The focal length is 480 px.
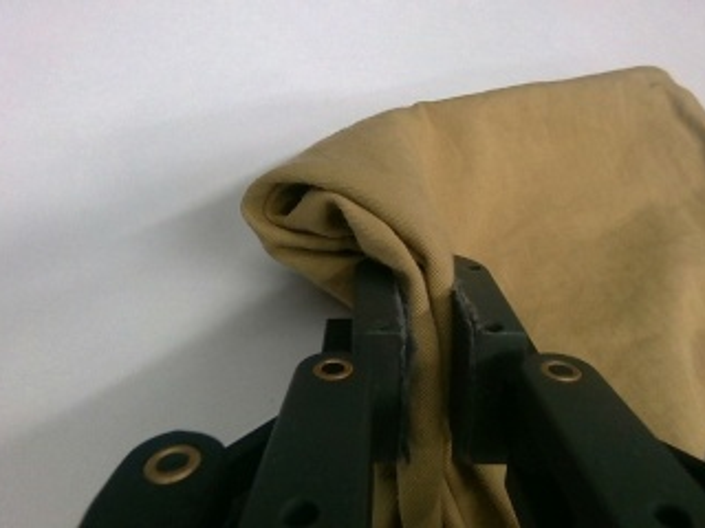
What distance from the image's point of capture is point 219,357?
109 millimetres

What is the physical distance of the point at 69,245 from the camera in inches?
4.41

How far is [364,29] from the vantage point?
17.3 cm

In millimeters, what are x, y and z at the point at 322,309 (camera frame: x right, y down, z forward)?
(-7, 10, 109)

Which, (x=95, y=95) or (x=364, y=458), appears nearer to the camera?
(x=364, y=458)

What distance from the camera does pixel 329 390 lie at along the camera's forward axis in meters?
0.065

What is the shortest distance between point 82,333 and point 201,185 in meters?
0.046

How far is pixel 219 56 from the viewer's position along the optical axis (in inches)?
5.88

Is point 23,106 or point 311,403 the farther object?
point 23,106

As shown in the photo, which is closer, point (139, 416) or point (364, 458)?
point (364, 458)

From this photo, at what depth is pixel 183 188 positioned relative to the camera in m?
0.126

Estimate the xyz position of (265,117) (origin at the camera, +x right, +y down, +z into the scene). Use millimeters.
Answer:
(-26, -44, 143)

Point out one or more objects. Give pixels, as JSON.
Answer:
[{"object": "trousers", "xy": [611, 254]}]

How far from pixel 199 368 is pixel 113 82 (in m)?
0.085

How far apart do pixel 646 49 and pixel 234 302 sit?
23.2 centimetres

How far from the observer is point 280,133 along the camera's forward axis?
0.142 metres

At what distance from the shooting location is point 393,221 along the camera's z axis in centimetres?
8.4
